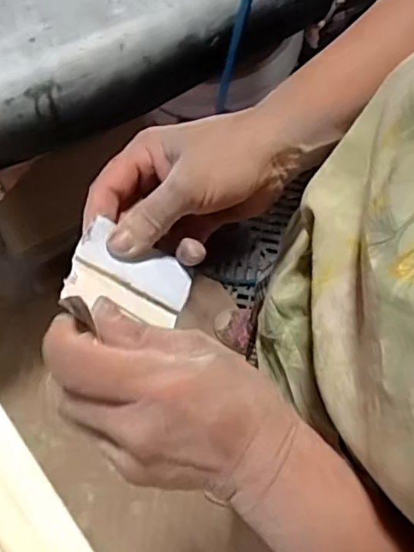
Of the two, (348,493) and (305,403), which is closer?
(348,493)

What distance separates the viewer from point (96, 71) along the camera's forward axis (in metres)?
0.602

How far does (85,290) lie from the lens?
0.298 m

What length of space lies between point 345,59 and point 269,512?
24.3 centimetres

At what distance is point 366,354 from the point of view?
0.260 m

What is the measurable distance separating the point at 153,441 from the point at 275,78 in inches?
28.42

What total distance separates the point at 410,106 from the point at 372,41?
0.086 meters

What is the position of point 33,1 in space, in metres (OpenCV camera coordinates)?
(-0.197, -0.313, 0.605)

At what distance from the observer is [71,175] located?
1030mm

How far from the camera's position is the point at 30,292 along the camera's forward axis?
3.601 ft

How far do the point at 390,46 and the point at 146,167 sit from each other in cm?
15.3

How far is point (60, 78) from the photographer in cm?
58.9

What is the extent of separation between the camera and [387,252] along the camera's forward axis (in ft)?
0.786

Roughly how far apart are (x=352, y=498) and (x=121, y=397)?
0.116 metres

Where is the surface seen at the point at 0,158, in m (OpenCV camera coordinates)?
(-0.236, -0.135, 0.625)

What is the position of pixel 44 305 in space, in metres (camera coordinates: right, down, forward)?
(-0.324, 0.053, 1.120)

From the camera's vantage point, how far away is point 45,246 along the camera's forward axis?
108.2 cm

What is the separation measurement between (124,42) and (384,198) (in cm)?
45.7

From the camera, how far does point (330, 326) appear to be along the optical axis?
11.59 inches
